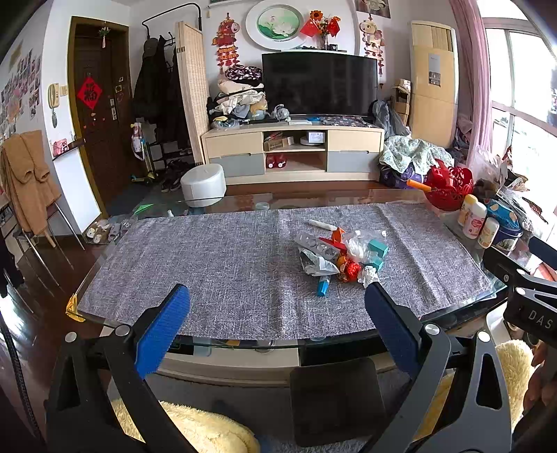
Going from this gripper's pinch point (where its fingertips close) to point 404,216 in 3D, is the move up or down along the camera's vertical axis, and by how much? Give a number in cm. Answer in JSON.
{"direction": "up", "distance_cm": 5.7}

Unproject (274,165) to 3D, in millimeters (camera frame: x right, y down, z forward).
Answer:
(-43, -506, 1799)

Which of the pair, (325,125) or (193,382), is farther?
(325,125)

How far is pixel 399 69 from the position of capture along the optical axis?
1.549 metres

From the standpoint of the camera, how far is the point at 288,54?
1.489 m

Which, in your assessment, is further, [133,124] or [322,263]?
[133,124]

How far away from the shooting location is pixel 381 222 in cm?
55.9

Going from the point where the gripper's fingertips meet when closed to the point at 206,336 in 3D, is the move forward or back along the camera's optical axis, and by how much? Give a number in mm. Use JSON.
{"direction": "forward", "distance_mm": 182}

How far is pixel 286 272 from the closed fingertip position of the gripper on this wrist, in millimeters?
308

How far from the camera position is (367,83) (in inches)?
63.28

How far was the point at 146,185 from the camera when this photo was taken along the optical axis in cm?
200.8

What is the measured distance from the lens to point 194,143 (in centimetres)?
153.8

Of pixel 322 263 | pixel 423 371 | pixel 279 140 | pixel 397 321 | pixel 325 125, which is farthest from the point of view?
pixel 279 140

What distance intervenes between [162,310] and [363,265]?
1.335 ft

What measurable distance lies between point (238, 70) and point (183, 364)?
2.078m

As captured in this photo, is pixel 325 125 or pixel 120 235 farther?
pixel 325 125

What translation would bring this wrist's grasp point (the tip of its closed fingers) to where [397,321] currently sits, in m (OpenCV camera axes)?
(0.049, 0.005, -0.058)

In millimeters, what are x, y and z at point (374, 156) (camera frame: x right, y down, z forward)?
(806, -567, 1621)

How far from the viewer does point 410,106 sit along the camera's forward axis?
5.082 feet

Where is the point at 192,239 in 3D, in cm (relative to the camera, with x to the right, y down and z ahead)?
(-23.3, 4.0, 54.4)

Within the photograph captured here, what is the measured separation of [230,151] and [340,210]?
129.6cm

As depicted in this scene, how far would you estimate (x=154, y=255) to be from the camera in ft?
1.614

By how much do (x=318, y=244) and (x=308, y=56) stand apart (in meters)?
1.889

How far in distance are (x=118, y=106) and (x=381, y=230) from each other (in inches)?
108.66

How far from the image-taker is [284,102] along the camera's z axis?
5.711ft

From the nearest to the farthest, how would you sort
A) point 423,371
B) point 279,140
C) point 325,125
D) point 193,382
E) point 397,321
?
point 423,371
point 397,321
point 193,382
point 325,125
point 279,140

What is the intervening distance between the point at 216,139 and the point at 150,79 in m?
1.077
